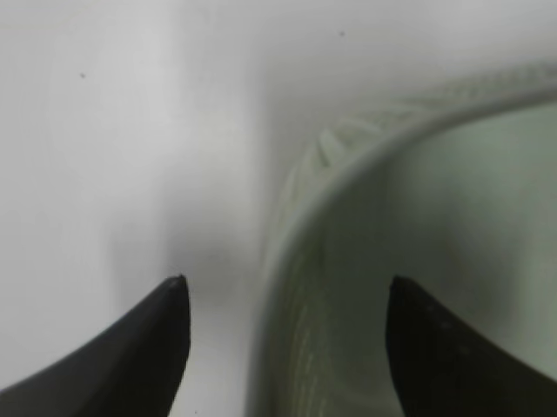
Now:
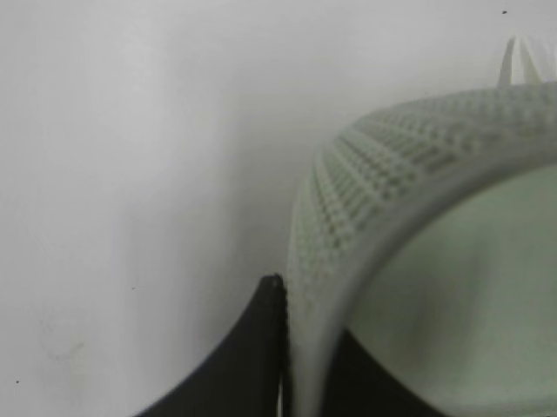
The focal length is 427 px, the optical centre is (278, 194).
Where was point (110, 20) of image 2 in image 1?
out of view
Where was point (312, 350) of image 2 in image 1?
on the gripper
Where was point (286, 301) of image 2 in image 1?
on the gripper
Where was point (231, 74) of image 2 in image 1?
out of view
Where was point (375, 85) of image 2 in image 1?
out of view
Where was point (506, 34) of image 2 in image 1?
out of view
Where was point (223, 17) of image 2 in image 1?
out of view
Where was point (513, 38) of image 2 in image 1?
out of view
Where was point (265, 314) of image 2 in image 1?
on the gripper
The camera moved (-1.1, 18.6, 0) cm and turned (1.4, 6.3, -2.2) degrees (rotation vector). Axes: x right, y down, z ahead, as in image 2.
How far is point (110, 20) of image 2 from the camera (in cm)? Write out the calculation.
Same point in image 1: out of view, so can't triangulate
Estimated depth ≈ 14.8 cm
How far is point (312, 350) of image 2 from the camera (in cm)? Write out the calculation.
Same point in image 1: it moves with the camera, so can't triangulate
Estimated depth ≈ 8.1 cm
